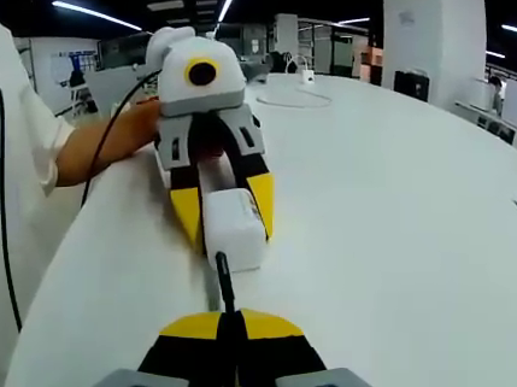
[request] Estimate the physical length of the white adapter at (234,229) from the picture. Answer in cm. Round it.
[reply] Roughly 5 cm
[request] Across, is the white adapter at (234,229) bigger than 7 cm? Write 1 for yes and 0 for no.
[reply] 0
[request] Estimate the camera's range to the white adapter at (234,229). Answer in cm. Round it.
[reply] Roughly 15 cm
